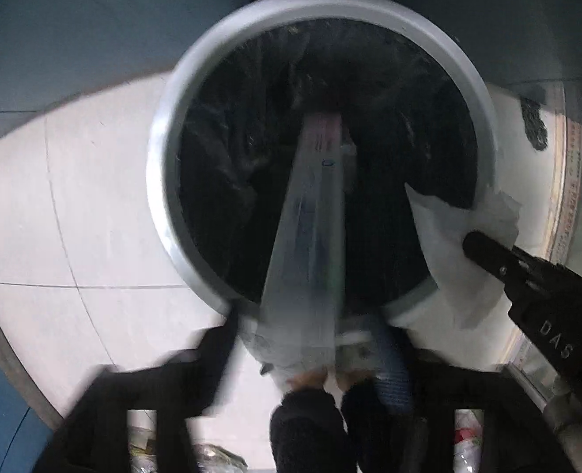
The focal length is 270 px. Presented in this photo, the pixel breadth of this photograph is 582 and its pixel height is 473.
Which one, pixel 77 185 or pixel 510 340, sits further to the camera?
pixel 510 340

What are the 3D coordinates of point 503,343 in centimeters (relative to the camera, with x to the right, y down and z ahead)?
(66.1, 34.2, 60.5)

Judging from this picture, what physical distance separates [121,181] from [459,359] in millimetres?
901

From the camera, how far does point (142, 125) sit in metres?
0.369

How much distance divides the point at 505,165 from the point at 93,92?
2.680 feet

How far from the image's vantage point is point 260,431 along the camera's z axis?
2.038 ft

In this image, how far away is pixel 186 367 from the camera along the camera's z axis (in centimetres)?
7.3

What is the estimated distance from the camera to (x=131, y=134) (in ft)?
1.220

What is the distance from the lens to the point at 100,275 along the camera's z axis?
1.480ft

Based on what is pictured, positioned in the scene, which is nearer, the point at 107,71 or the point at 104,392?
the point at 104,392

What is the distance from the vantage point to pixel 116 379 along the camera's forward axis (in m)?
0.064

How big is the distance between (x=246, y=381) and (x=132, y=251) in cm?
37.0

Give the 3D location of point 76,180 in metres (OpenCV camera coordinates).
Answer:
(-0.409, -0.103, 0.386)

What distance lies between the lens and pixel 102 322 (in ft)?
1.598

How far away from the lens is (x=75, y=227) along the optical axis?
16.34 inches

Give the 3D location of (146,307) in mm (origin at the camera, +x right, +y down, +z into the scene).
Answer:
(-293, 143, 479)

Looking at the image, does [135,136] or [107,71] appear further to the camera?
[135,136]

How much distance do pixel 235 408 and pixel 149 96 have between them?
0.702 meters

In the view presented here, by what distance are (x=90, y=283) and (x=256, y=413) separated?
503mm

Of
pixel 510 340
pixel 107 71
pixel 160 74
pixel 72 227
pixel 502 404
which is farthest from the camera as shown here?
pixel 510 340

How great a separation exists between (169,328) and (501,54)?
69.0 centimetres

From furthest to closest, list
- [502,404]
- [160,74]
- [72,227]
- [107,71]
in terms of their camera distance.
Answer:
[72,227]
[160,74]
[107,71]
[502,404]

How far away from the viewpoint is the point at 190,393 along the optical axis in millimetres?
66
